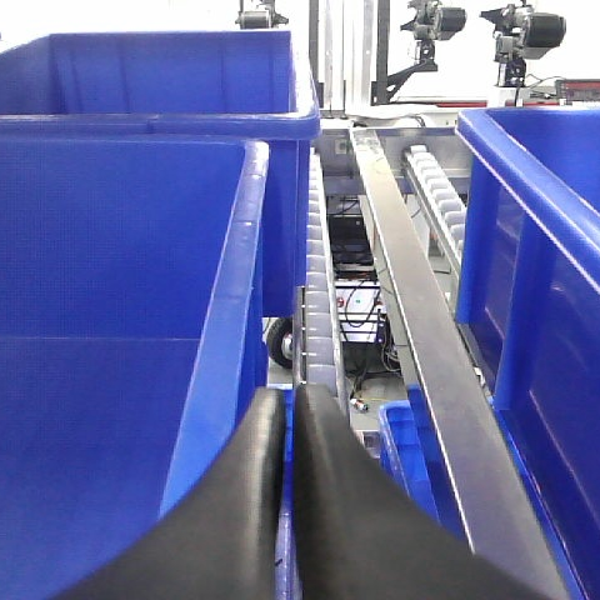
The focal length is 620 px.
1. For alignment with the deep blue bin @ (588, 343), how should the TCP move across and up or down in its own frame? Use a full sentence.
In the tool frame, pointing the fingers straight at the deep blue bin @ (588, 343) calls for a shift of 14.4 cm to the right and 6.9 cm down.
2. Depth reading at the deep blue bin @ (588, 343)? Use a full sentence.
Along the camera's viewing axis, the deep blue bin @ (588, 343) is 29.8 cm out.
